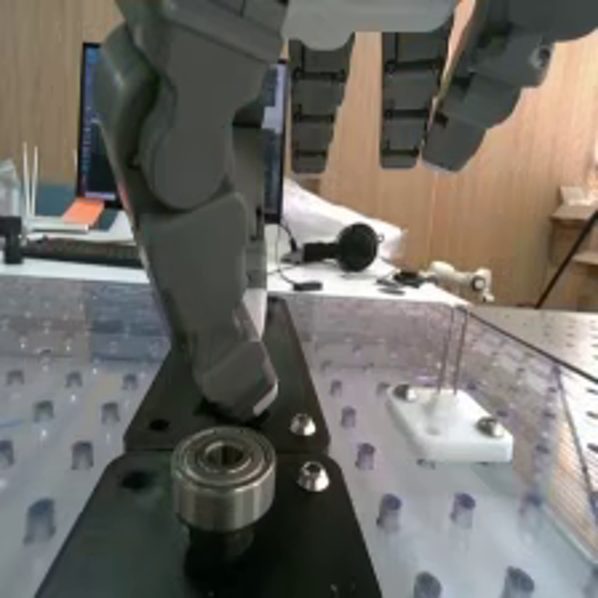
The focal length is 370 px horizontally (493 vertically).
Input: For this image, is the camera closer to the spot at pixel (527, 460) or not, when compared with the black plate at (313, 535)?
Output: no
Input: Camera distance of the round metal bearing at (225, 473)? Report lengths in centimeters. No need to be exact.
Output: 8 cm
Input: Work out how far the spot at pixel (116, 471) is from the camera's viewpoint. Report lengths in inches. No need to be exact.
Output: 4 in
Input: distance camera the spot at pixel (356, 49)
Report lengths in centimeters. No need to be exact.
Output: 241 cm
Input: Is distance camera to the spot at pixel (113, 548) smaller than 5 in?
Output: yes
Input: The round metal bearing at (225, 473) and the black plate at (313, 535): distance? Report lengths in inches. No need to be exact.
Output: 1 in
